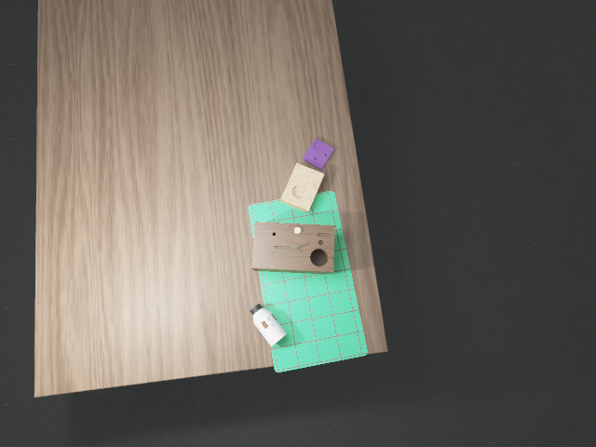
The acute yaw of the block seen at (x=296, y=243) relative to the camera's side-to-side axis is 2 degrees.
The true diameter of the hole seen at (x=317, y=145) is 23 mm.
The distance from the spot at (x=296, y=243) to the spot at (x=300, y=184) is 168 mm.
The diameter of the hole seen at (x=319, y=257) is 43 mm.
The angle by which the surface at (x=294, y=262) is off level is 0 degrees.
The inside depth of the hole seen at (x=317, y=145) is 4 mm.
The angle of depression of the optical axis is 78 degrees.
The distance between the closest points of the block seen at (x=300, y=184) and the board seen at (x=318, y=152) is 16 mm.
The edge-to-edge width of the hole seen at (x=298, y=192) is 35 mm.
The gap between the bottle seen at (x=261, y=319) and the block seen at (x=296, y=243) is 80 mm.
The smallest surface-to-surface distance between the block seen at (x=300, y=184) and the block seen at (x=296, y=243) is 44 mm.
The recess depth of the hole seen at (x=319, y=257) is 70 mm.
